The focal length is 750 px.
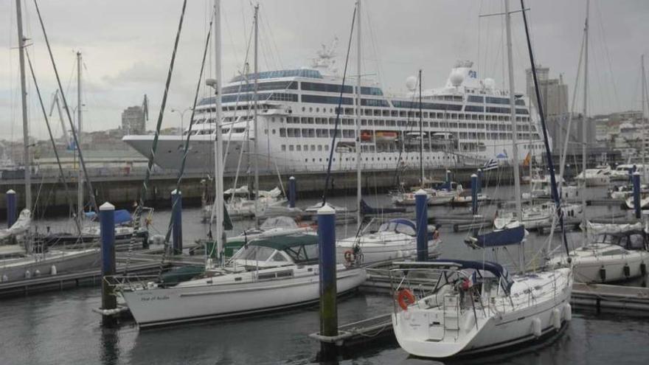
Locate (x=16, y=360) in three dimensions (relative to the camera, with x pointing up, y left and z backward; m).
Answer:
(-4.07, 7.02, -17.02)

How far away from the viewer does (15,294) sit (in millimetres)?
23734

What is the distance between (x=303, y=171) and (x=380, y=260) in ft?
167

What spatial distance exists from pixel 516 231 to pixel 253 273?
7.06 m

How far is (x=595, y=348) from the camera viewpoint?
56.1 feet

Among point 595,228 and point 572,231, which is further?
point 572,231

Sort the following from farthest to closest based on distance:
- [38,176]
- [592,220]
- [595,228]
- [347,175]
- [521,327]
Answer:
[347,175], [38,176], [592,220], [595,228], [521,327]

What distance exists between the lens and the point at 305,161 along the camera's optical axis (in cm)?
7925

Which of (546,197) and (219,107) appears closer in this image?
(219,107)

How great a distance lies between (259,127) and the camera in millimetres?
75062

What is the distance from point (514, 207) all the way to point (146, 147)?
34257 millimetres

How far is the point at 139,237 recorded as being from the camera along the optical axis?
3534cm

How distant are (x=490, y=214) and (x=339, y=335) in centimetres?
3570

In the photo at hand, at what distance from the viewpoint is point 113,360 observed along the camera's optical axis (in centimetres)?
1688

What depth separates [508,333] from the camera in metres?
16.0

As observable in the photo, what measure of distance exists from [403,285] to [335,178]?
2259 inches

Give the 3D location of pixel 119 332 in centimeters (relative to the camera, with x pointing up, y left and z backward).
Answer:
(-382, 524, -1905)

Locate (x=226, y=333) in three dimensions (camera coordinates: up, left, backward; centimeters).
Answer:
(-378, 246, -1864)

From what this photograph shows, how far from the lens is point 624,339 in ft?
57.4

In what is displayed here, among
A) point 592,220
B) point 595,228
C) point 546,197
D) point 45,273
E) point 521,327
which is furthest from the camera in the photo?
point 546,197

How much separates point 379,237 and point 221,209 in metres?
8.56

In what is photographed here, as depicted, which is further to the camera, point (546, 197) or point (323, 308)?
point (546, 197)

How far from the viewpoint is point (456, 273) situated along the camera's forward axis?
1734cm
